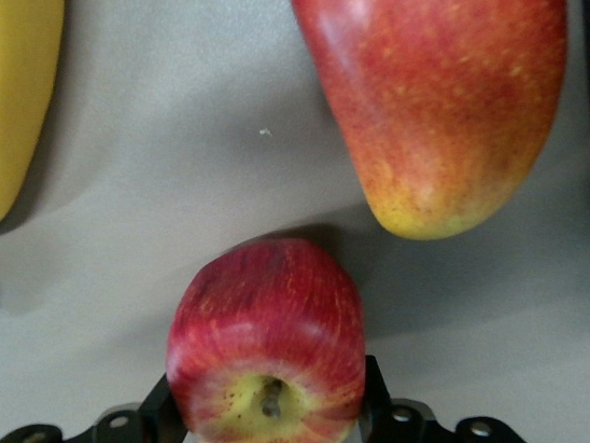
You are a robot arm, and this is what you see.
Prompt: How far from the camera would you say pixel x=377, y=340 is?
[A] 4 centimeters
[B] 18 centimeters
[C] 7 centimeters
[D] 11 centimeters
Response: B

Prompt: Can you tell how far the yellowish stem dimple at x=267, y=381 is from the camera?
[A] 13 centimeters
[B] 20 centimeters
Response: A

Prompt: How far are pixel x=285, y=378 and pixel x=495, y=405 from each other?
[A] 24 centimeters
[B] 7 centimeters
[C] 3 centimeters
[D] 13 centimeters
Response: D

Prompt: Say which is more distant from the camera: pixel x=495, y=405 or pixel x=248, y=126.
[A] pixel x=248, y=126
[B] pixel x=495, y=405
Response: B

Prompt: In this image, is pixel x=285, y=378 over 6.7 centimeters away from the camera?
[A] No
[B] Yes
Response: B

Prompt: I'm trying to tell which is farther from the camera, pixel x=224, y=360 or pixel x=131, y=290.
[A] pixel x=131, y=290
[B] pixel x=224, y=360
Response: A

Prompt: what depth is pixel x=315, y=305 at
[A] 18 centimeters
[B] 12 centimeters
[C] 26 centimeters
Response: B

